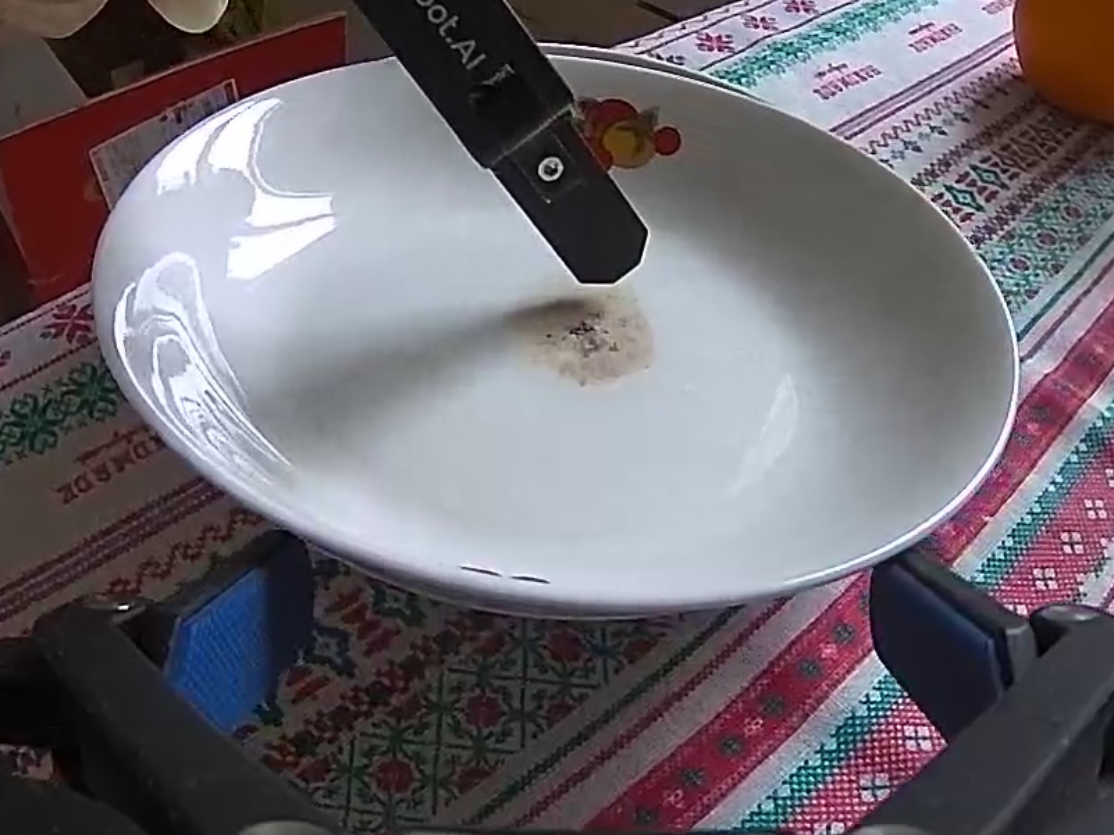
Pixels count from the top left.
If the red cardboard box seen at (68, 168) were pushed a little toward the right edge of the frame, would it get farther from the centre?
no
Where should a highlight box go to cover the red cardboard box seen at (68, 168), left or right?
left
